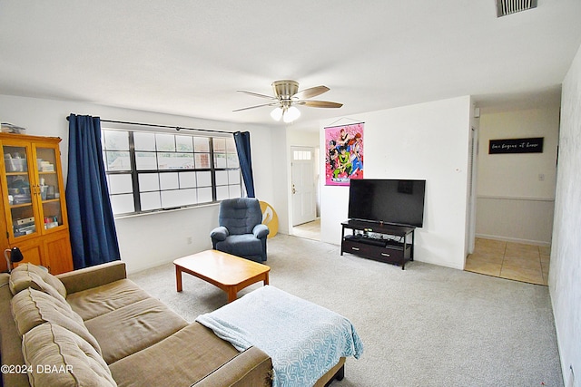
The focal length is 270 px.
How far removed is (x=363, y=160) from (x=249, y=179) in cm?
220

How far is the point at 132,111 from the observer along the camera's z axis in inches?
155

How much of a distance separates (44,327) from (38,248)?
2263 millimetres

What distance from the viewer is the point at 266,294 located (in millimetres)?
2273

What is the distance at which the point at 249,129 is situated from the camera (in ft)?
18.2

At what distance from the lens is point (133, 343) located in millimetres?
1724

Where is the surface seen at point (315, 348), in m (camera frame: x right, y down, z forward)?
(0.15, 0.95, 1.68)

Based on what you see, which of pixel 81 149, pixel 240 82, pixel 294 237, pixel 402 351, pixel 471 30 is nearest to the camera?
pixel 471 30

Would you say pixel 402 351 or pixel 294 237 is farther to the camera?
pixel 294 237

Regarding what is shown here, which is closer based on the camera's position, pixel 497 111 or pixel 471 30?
pixel 471 30

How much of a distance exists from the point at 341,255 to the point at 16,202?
4081 mm

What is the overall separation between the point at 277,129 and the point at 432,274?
13.1 feet

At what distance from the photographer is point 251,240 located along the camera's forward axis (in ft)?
13.4

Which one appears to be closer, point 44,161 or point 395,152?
point 44,161

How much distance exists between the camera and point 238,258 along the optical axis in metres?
3.45

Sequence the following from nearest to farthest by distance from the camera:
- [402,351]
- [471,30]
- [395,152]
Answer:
[471,30] < [402,351] < [395,152]

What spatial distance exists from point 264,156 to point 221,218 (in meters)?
1.89

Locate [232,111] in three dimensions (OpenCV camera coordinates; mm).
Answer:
(-834, -1195, 3967)

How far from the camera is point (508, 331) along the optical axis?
7.97 feet

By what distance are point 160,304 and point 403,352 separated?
6.53 feet

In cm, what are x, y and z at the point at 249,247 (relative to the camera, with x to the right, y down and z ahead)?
(-61, 80, 404)

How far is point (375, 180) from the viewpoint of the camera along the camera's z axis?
14.3ft

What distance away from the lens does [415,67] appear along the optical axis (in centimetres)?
241
